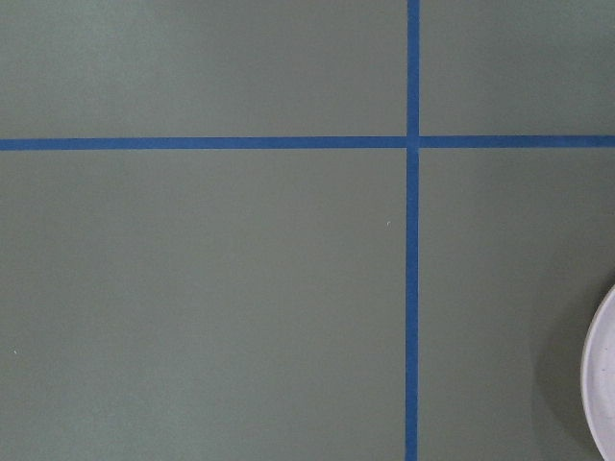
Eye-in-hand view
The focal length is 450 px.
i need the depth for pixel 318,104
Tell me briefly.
Depth: 40.7 centimeters.
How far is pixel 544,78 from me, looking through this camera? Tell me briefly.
I'd say 39.3 centimeters.
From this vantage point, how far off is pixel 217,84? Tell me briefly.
Roughly 41.6 centimeters from the viewpoint.
